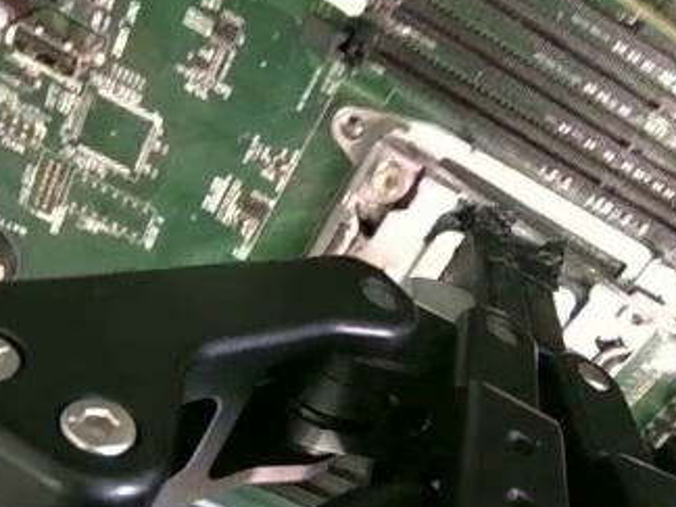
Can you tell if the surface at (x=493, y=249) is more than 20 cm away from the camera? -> no
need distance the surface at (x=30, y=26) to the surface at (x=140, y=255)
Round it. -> Estimated: 6 cm.
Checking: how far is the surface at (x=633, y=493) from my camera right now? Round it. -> Somewhere near 9 cm.
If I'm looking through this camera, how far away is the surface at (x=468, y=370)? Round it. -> Depth: 10 cm.
